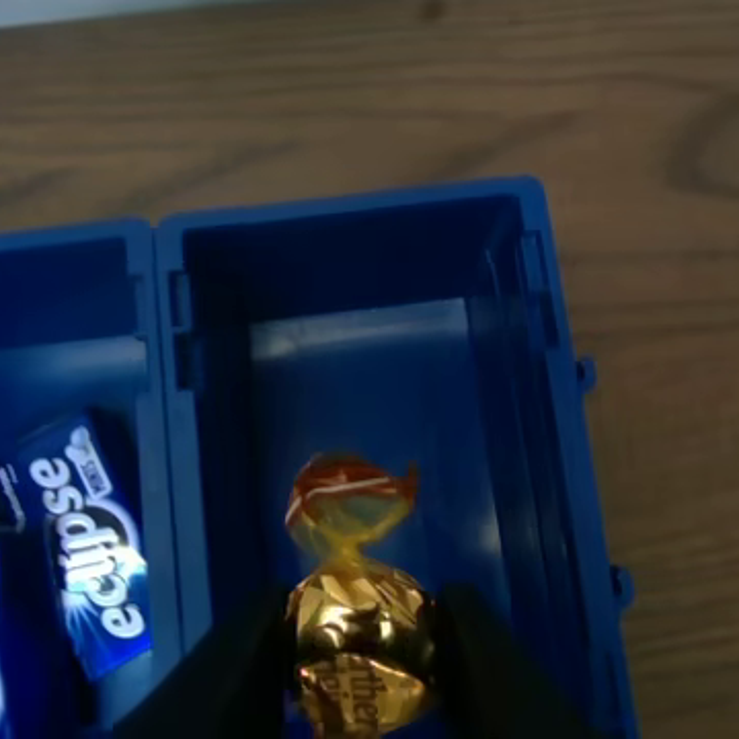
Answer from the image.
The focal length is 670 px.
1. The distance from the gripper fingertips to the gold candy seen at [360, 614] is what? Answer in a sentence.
From the fingertips, the distance to the gold candy seen at [360, 614] comes to 20 mm.
